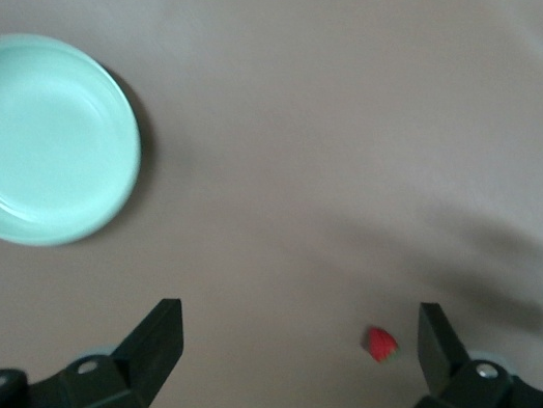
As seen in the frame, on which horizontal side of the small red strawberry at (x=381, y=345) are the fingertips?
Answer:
left
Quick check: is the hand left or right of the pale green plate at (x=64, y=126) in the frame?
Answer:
right
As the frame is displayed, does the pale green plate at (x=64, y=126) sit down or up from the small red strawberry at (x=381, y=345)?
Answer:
up
